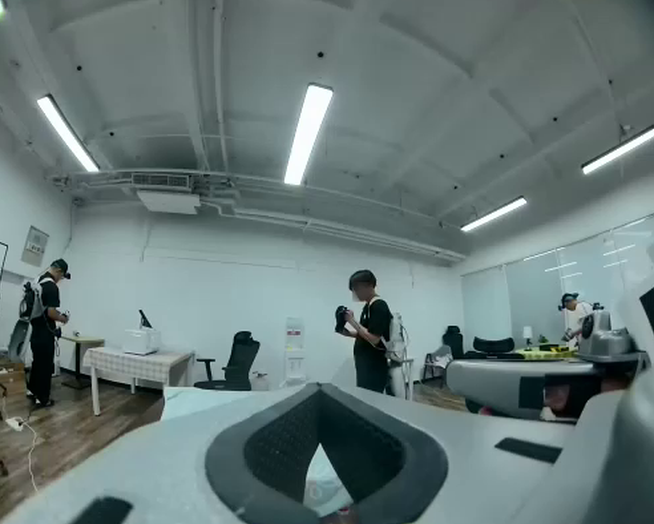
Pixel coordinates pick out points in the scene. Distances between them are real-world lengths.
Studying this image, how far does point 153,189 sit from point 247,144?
1.442 metres

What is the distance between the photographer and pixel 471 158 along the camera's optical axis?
2.790 meters

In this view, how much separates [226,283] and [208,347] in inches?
38.70

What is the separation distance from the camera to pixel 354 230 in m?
3.204

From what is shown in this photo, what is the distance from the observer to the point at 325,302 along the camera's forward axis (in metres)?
3.263

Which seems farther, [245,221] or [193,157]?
[245,221]

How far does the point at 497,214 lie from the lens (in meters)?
2.660

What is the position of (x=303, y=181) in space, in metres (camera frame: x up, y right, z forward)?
(1.060, -0.297, 2.572)

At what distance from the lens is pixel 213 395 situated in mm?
904

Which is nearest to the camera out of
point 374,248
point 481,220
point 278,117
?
point 278,117

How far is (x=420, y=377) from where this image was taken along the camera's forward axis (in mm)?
3509

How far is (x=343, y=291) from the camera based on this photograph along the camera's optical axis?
135.45 inches

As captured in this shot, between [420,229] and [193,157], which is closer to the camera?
[193,157]

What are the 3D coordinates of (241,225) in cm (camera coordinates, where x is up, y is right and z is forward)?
(62.6, -140.5, 316.2)

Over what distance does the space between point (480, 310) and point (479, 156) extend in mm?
3062

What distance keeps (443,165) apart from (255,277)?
3.601m

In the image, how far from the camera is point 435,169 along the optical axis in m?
3.167

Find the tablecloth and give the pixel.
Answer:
(323, 490)
